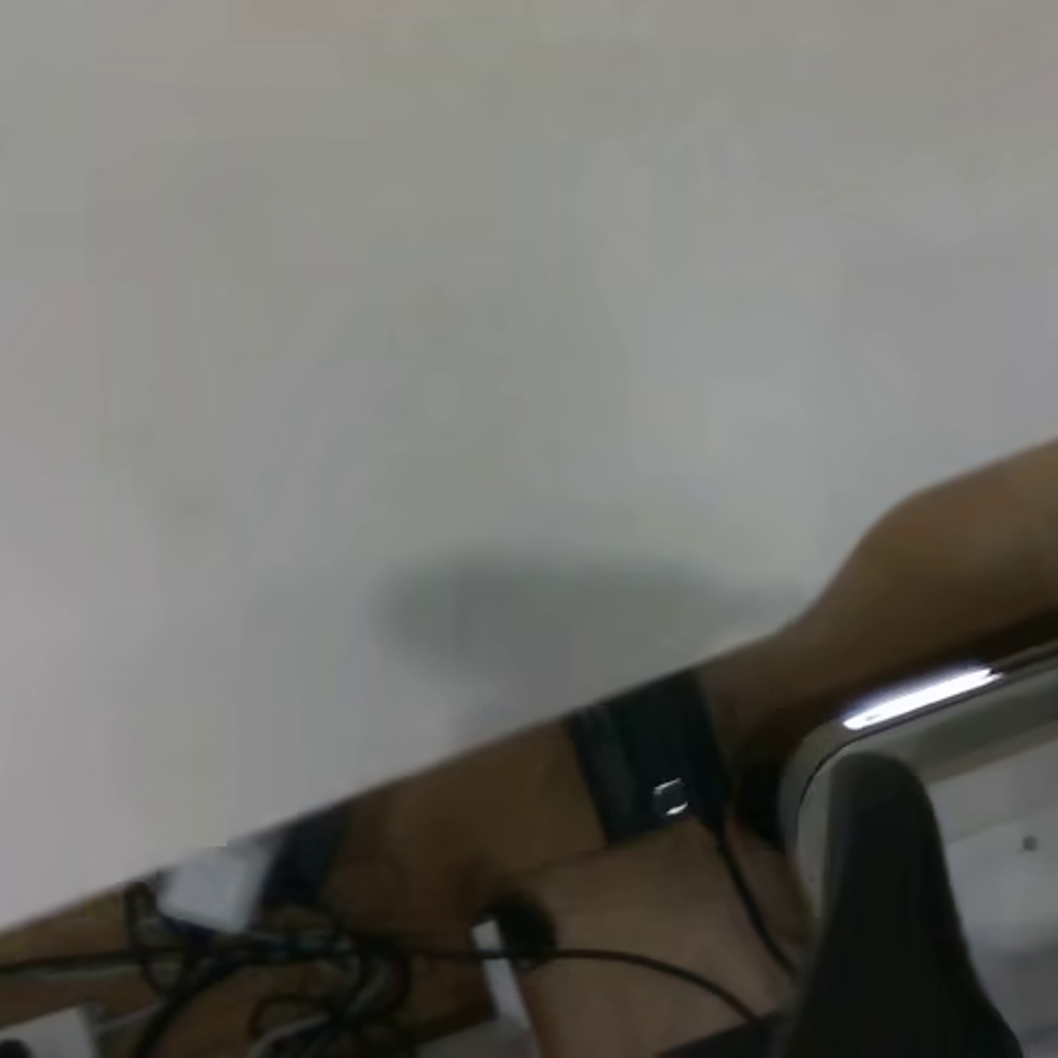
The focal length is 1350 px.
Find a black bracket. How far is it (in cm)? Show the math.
Position in the image: (646, 761)
Edges: (590, 786), (716, 746)
Size in the image = √((716 - 590)² + (786 - 746)²) = 132 px
Physical size ≈ 13.8 cm
Distance from the camera = focal length × physical size / size in the image = 1350 × 13.8 / 132 = 141.1 cm
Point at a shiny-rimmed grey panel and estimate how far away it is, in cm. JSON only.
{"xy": [1048, 664], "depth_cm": 104.4}
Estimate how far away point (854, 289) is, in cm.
41.3
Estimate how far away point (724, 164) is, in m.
0.409
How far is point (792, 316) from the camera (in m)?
0.412
